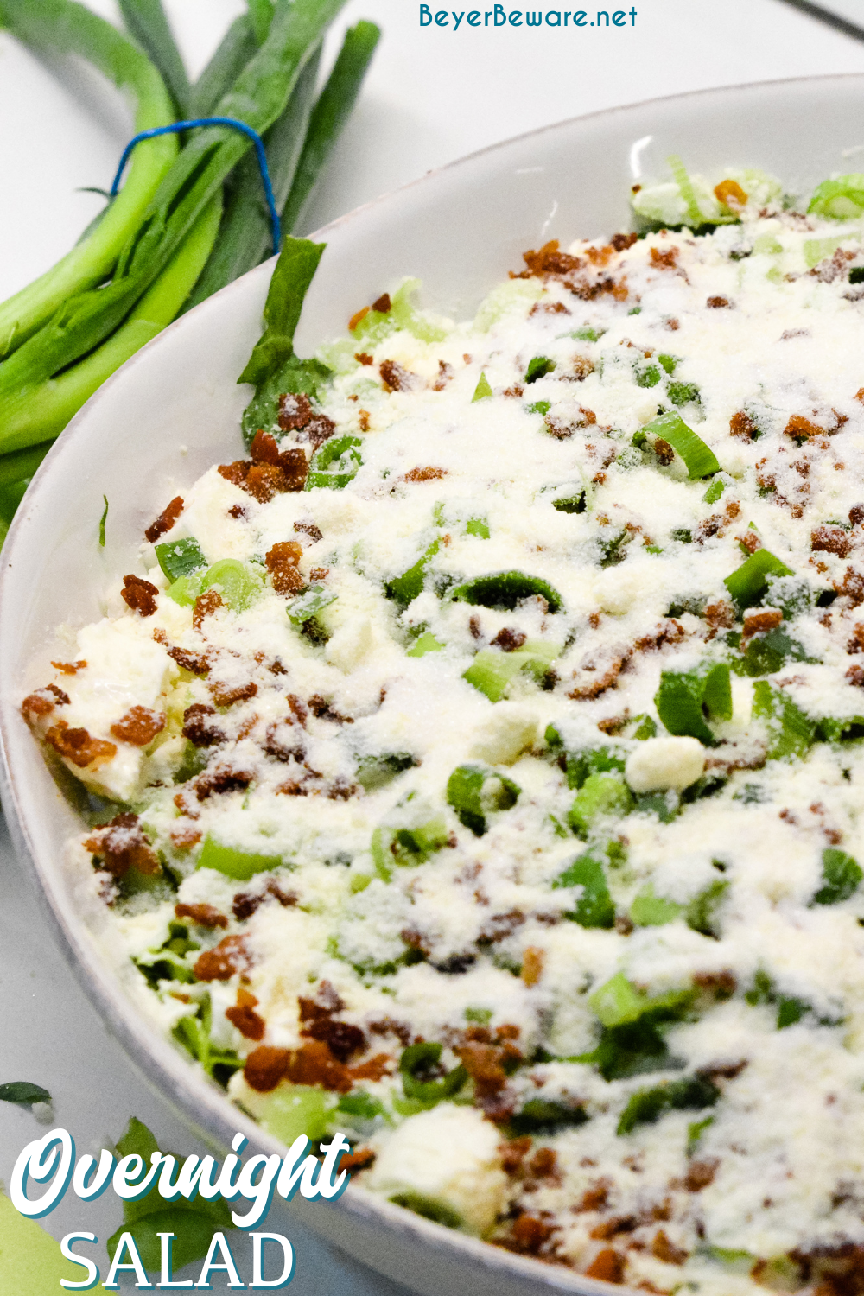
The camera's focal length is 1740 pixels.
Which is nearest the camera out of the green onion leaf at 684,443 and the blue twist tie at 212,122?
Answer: Depth-wise, of the green onion leaf at 684,443 and the blue twist tie at 212,122, the nearer is the green onion leaf.
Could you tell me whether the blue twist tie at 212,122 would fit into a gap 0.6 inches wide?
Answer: No
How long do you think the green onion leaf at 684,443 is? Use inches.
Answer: The physical length of the green onion leaf at 684,443 comes to roughly 0.6 inches.
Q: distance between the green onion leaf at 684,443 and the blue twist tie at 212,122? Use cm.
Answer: The straight-line distance between the green onion leaf at 684,443 and the blue twist tie at 212,122 is 15.9 centimeters.
